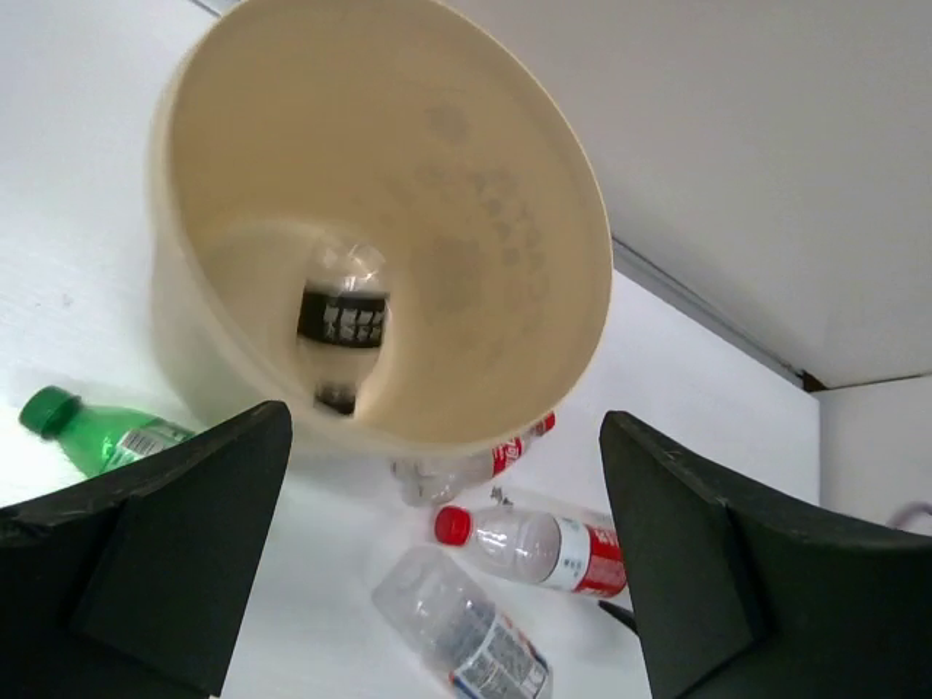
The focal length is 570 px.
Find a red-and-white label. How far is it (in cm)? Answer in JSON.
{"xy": [590, 567], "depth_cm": 50.9}
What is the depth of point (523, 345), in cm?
37.5
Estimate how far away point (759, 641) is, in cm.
7.0
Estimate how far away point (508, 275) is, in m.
0.408
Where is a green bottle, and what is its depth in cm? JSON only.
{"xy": [102, 440], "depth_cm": 34.5}
